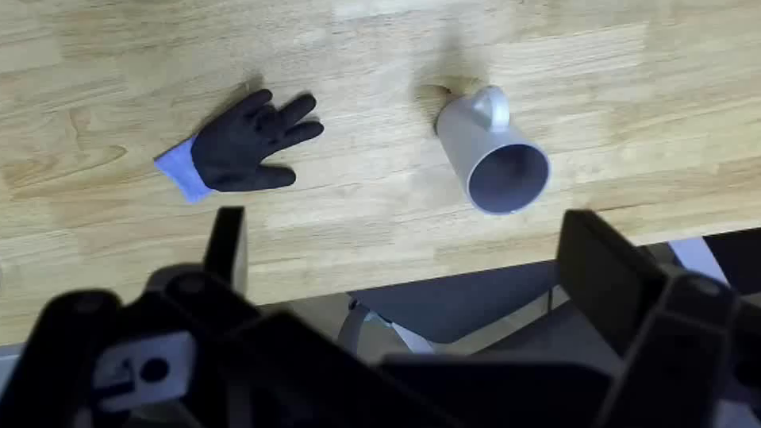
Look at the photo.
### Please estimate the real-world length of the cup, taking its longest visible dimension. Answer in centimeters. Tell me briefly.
Estimated 12.8 centimeters.

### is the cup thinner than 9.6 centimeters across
Yes.

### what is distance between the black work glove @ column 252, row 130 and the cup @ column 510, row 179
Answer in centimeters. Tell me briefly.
The distance is about 28.1 centimeters.

